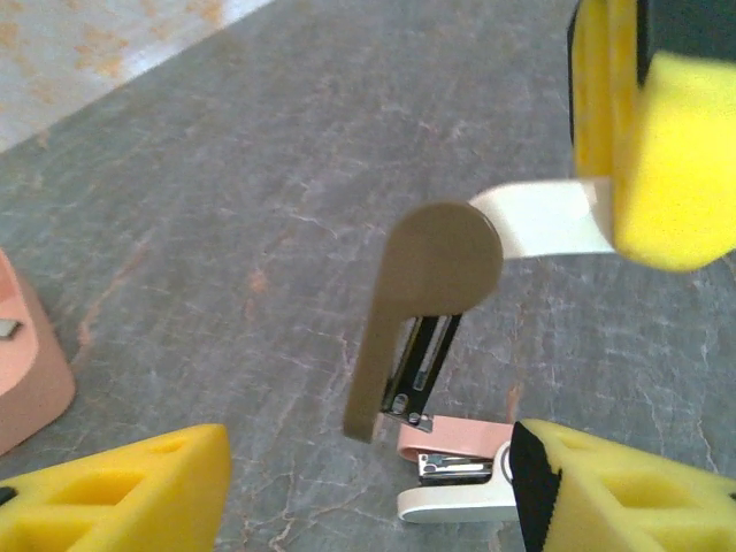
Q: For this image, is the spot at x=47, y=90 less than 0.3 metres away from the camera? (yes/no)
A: No
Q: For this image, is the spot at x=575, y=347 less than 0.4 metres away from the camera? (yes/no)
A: Yes
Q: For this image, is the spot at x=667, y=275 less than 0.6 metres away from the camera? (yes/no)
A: Yes
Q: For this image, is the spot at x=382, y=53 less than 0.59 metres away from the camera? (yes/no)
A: Yes
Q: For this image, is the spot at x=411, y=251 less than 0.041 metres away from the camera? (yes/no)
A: No
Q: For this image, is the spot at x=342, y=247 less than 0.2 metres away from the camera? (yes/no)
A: No
